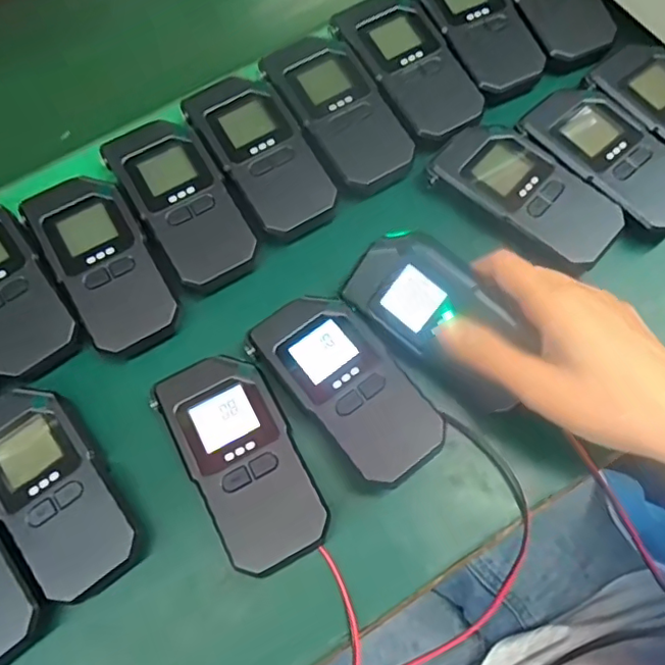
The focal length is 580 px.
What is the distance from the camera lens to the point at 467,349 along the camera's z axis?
0.980ft

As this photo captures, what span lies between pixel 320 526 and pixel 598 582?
25.6cm

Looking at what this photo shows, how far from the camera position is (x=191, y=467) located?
303mm

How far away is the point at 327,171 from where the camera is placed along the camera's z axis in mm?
363

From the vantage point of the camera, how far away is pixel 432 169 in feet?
1.204

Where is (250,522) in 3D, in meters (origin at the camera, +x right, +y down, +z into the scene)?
(-0.041, 0.096, 0.291)

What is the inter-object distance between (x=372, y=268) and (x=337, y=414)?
84 mm

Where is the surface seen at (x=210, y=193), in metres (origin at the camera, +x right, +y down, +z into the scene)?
(-0.075, -0.086, 0.358)

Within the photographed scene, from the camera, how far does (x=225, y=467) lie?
302 mm

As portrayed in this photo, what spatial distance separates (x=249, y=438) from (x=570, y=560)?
0.270 meters

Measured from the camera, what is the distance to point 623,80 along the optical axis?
0.383 meters

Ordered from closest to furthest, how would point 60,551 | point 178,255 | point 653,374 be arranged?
point 653,374
point 60,551
point 178,255

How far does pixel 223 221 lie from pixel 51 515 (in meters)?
0.188

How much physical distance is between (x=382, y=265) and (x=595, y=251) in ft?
0.430

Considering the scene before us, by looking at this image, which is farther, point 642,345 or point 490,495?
point 490,495

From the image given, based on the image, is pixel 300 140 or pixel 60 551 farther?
pixel 300 140

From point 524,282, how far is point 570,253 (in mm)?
68

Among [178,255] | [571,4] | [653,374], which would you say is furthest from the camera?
[571,4]

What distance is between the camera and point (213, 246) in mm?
349

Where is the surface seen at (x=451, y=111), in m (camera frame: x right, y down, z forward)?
(0.078, -0.145, 0.380)

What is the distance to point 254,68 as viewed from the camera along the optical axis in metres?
0.389

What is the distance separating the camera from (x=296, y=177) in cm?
36.2

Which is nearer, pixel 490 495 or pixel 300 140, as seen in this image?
pixel 490 495
